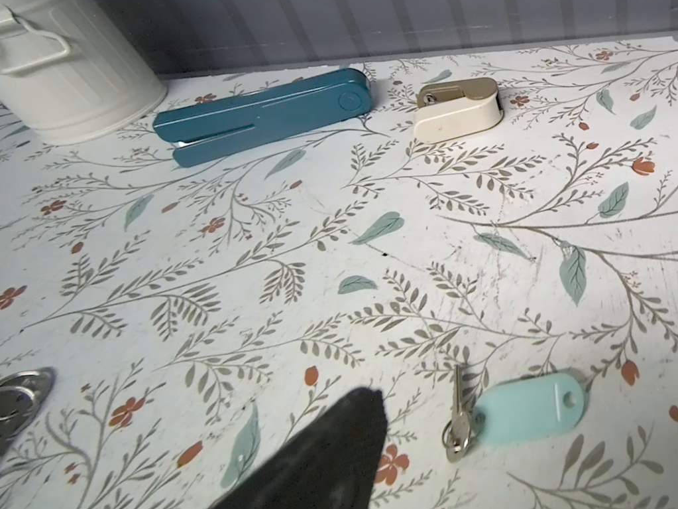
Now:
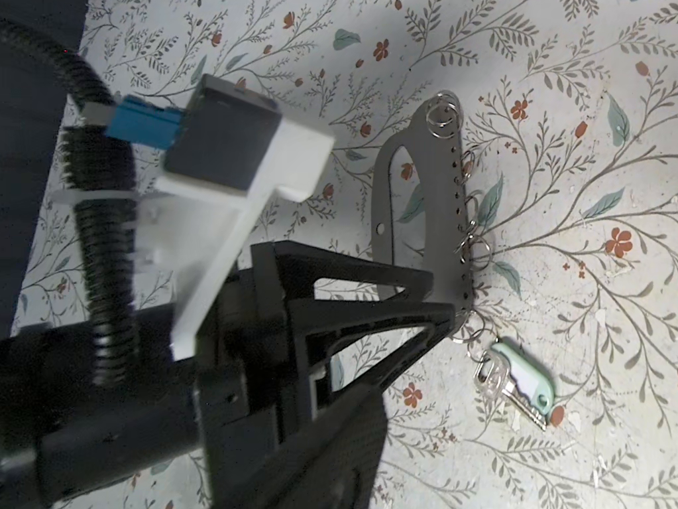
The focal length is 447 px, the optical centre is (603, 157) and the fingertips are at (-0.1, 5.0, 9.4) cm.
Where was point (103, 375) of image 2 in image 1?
out of view
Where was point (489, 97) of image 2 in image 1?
[99, 386]
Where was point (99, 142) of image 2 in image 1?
out of view
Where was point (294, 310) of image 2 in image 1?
out of view
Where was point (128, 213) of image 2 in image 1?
out of view
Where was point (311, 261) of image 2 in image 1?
out of view
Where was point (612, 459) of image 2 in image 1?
out of view
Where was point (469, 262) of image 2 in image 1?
out of view
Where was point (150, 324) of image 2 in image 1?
out of view
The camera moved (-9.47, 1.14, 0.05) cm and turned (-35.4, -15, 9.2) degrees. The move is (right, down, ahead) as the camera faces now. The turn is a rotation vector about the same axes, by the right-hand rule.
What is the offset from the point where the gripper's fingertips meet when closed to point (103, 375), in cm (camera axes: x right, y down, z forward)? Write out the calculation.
Match in image 1: out of view, so can't triangulate
Depth by eye ≈ 14.8 cm
Right of the camera ≈ -16.6 cm
Down from the camera ≈ 6.8 cm
From the fingertips = (right, down, depth) − fingertips = (-16.6, 6.8, 14.8) − (-0.1, 5.0, 9.4) = (-16.5, 1.8, 5.4) cm
Between the fingers? no
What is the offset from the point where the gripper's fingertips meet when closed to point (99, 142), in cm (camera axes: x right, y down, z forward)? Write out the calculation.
Match in image 1: out of view, so can't triangulate
Depth by eye ≈ 14.9 cm
Right of the camera = (x − centre x) × depth ÷ focal length = (99 − 603) × 14.9 ÷ 447 = -16.8 cm
Down from the camera = (y − centre y) × depth ÷ focal length = (142 − 157) × 14.9 ÷ 447 = -0.5 cm
From the fingertips = (right, down, depth) − fingertips = (-16.8, -0.5, 14.9) − (-0.1, 5.0, 9.4) = (-16.7, -5.5, 5.5) cm
Between the fingers? no
